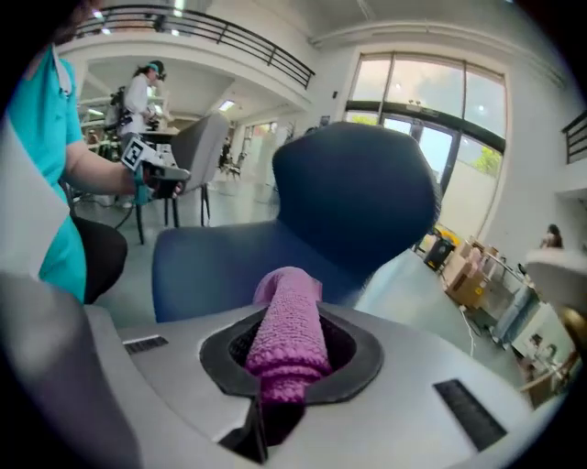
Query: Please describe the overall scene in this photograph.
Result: The photograph shows a bright indoor space with white walls, tall windows and an upper level with a dark railing. A dark blue chair stands in front of the gripper, which has a purple, textured cloth-like item at its opening. People are visible on the left, and boxes and other items are gathered on the right.
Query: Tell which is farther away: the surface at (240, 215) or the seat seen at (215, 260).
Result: The surface at (240, 215) is the more distant one.
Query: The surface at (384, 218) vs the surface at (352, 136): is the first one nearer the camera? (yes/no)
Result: yes
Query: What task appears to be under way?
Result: The gripper appears to be handling a purple cloth near a blue chair.
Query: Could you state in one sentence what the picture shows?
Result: The picture shows a wide-angle view from a gripper with a purple, textured cloth-like item in front of a dark blue chair, inside a spacious room with people and furniture.
